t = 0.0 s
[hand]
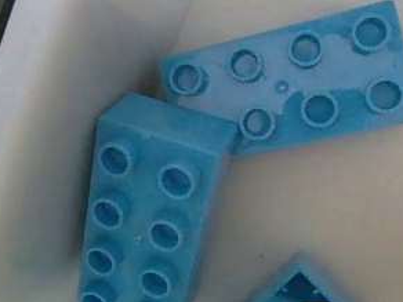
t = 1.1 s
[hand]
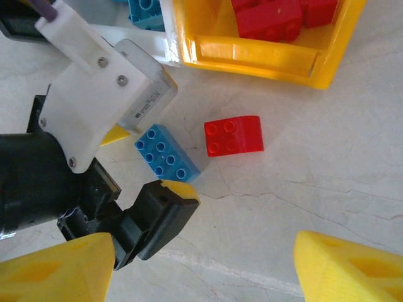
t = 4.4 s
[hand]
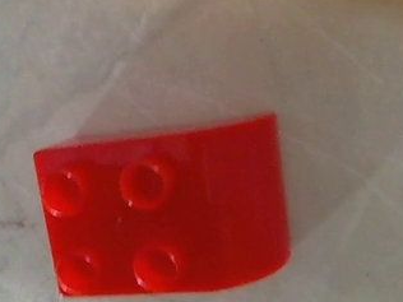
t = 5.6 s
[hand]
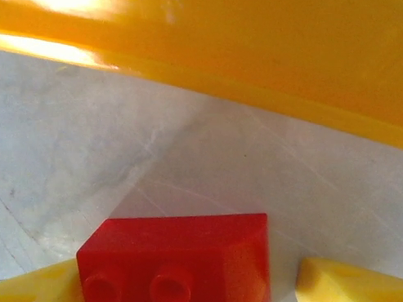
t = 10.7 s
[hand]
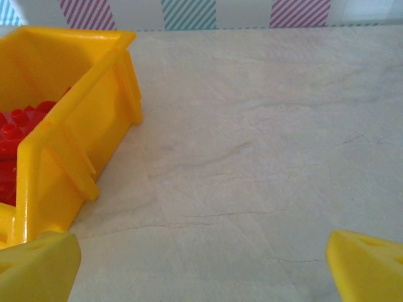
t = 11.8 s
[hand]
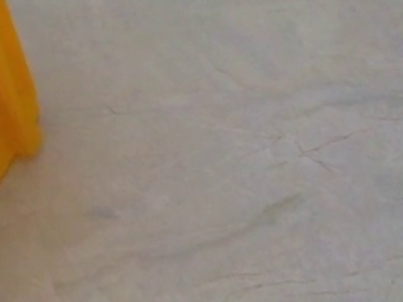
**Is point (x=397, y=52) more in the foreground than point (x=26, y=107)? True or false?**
False

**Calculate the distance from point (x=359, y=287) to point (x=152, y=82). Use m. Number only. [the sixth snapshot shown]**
0.139

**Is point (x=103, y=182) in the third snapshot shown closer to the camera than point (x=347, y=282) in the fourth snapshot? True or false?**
False

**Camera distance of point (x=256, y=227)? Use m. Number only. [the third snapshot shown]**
0.100

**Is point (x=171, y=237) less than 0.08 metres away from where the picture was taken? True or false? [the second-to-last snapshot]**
False

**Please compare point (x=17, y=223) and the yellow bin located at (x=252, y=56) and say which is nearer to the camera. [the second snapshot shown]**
point (x=17, y=223)

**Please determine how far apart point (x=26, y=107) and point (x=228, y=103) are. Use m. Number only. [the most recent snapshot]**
0.086

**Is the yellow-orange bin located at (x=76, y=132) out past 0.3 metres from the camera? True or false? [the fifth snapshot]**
False

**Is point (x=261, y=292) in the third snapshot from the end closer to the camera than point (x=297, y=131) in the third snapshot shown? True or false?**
True

